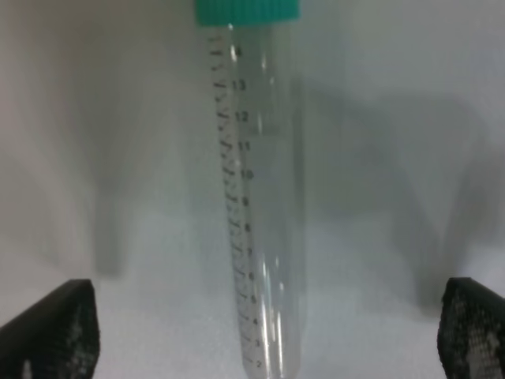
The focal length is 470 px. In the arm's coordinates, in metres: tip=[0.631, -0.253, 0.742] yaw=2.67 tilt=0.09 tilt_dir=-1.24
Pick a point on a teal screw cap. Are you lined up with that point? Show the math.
Teal screw cap: at (248, 11)
Where the gripper would land: (270, 299)
Error right in the picture ≈ -0.005 m
Error up in the picture ≈ 0.072 m
Picture right, in the arm's axes = (cos(yaw), sin(yaw)) = (cos(2.67), sin(2.67)) = (-0.891, 0.454)
Picture up, in the arm's axes = (-sin(yaw), cos(yaw)) = (-0.454, -0.891)
Move = error right × picture right + error up × picture up = -0.005 × (-0.891, 0.454) + 0.072 × (-0.454, -0.891) = (-0.028, -0.066) m
Target = tip + move = (0.631, -0.253) + (-0.028, -0.066) = (0.603, -0.319) m
Distance to move = √((-0.028)² + (-0.066)²) = 0.072 m
Lined up (within 0.02 m)? 0.072 ≥ 0.02, so no
